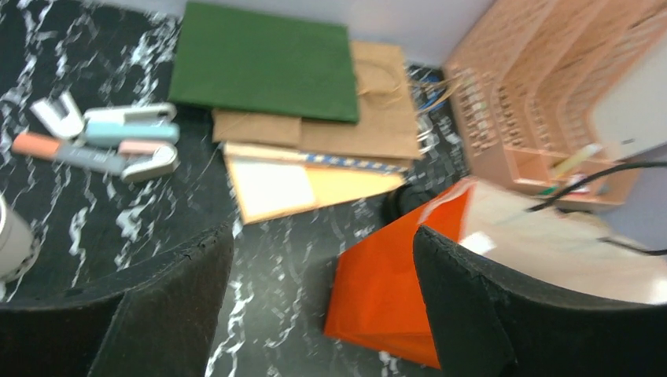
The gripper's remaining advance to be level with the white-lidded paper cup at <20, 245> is 8.1 centimetres.
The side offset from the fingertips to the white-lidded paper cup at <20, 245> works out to 28.7 centimetres to the left.
